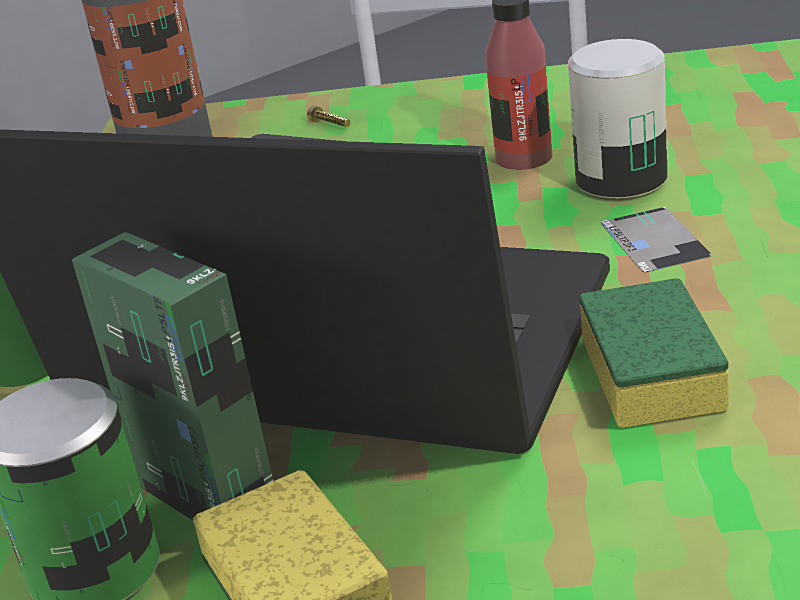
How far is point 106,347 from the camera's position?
2.404 feet

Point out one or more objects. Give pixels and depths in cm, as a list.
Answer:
- box [175,372]: 68.5 cm
- card [655,239]: 97.1 cm

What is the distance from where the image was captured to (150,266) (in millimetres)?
691

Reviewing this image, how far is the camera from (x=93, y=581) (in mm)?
688

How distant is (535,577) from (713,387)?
6.79 inches

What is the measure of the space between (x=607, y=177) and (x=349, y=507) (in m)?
0.397

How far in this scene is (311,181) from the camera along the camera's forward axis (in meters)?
0.686

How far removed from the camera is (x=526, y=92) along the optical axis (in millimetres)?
1070

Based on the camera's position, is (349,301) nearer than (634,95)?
Yes

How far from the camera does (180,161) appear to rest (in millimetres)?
708

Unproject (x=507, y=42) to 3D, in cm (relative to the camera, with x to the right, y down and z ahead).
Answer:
(8.7, -20.9, 105.4)

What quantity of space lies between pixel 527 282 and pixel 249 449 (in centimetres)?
28.0

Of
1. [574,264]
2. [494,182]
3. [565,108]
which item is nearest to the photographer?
[574,264]

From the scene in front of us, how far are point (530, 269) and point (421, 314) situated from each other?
0.229 metres

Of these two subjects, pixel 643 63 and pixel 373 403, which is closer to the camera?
pixel 373 403

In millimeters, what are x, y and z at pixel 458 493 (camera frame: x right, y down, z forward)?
(34, 112, 750)

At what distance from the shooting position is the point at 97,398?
2.239 feet

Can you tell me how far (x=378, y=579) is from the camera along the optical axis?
0.652 metres
